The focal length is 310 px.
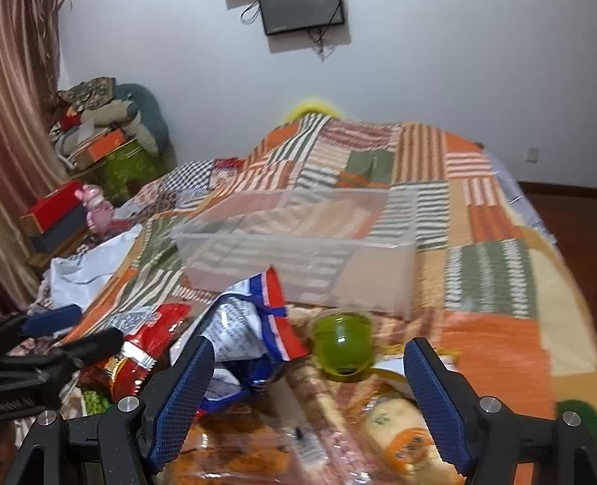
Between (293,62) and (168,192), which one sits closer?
(168,192)

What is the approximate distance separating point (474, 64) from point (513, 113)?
35.1 centimetres

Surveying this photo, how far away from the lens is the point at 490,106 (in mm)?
1300

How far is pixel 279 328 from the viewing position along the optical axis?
0.498 feet

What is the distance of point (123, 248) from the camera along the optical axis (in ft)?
2.504

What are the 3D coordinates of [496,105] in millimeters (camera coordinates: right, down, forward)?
(1040, -757, 1286)

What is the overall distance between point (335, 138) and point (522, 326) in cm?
62.5

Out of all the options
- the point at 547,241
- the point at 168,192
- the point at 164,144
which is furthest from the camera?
the point at 164,144

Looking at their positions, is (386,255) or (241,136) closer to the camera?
(386,255)

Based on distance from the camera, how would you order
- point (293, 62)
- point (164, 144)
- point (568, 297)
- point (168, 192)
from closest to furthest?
point (568, 297)
point (168, 192)
point (293, 62)
point (164, 144)

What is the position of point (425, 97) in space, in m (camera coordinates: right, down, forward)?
(0.646, -0.761, 1.375)

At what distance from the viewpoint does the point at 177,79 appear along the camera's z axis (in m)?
1.537

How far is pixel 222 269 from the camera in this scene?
32.2 centimetres

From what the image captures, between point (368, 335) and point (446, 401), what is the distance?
0.158m

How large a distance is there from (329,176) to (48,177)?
174.7 centimetres

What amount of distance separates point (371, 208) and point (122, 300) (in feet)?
1.209

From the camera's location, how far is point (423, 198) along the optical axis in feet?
1.820

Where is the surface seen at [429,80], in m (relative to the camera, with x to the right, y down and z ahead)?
(0.652, -0.837, 1.317)

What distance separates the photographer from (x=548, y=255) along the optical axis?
274mm

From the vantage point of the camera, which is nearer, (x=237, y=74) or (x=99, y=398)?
(x=99, y=398)

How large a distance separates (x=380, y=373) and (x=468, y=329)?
0.113m

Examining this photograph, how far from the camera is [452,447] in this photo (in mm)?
60

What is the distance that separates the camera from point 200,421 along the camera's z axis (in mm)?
157
